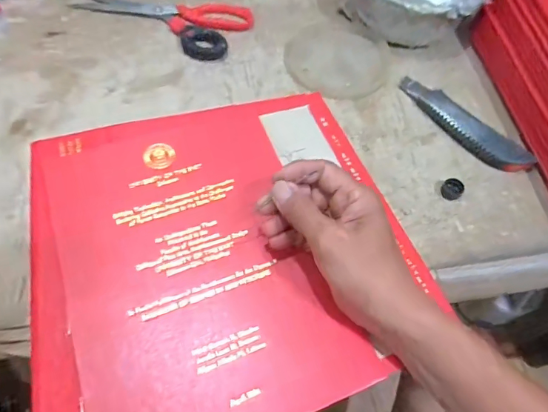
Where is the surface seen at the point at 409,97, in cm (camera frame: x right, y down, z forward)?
(15.1, -12.1, 46.5)

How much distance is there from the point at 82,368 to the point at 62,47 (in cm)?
37.4

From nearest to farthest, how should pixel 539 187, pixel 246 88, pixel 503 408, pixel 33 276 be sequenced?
pixel 503 408 < pixel 33 276 < pixel 539 187 < pixel 246 88

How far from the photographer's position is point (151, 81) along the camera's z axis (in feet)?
1.548

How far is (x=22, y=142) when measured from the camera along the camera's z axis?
0.421m

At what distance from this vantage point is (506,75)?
0.455 meters

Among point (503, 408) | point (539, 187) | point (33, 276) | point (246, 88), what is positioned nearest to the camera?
point (503, 408)

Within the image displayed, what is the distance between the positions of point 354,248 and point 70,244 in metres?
0.239

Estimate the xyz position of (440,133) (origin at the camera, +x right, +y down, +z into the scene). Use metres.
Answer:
(0.177, -0.078, 0.443)

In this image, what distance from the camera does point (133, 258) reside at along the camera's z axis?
35.3cm

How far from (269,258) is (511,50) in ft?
1.139

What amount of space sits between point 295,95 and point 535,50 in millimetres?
248

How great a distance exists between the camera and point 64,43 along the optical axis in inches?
19.48

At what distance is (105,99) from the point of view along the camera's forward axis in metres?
0.454

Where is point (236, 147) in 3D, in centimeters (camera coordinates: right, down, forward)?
(-3.7, -5.9, 41.7)

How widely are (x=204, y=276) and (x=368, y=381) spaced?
0.155m

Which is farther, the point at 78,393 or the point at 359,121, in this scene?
the point at 359,121

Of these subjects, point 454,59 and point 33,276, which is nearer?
point 33,276

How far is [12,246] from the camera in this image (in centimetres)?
37.0

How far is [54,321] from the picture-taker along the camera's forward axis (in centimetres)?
32.6

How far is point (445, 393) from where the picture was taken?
11.79 inches

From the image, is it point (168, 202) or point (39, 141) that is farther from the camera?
point (39, 141)

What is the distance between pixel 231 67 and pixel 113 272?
270mm
